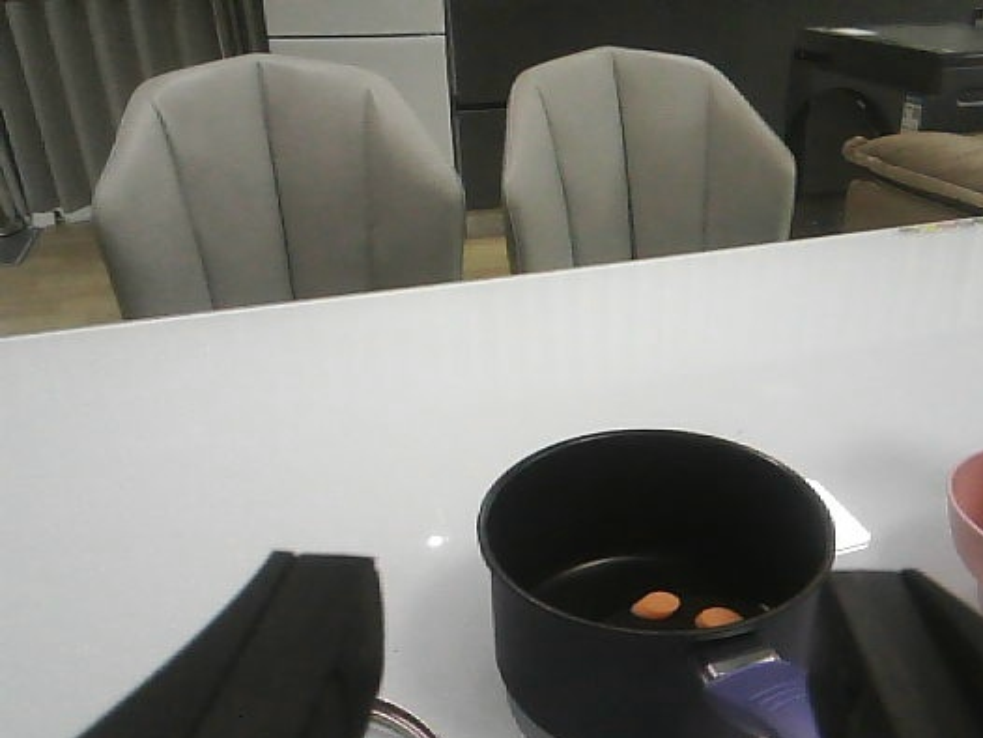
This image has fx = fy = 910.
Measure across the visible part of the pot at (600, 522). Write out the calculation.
Real span ≈ 14.0 cm
Edges: (496, 640), (801, 627)
Apparent span = √((801 - 496)² + (640 - 627)²) = 305 px
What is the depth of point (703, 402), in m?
0.735
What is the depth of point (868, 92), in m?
2.191
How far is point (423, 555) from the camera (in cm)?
55.0
